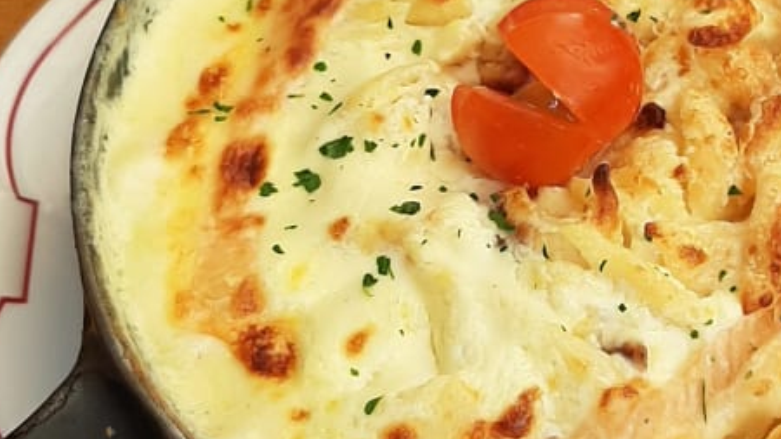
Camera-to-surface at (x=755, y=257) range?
38.0 cm.

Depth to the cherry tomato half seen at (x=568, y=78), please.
39.1 cm.

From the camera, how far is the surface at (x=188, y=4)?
41.1 cm.

